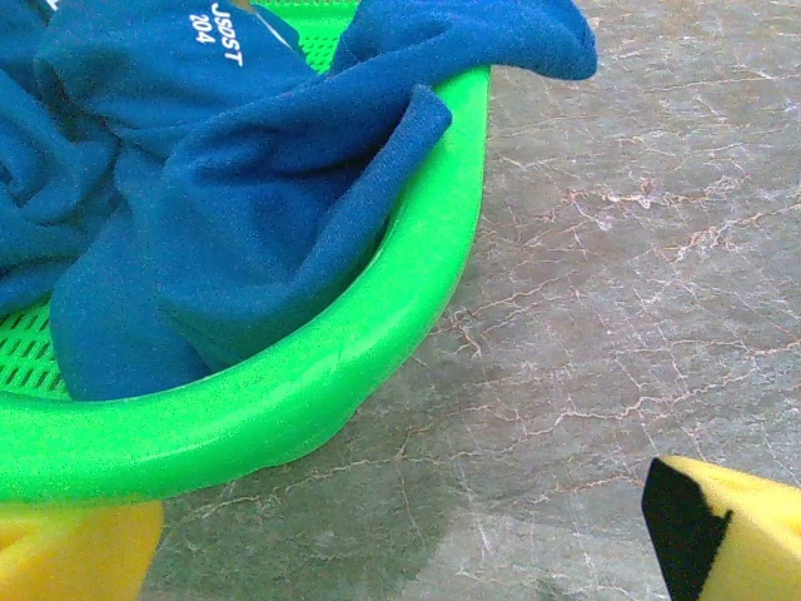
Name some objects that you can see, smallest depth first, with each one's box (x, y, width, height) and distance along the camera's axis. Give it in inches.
- green plastic basket: [0, 0, 489, 505]; 3.0 in
- blue cloth garment: [16, 0, 581, 399]; 4.5 in

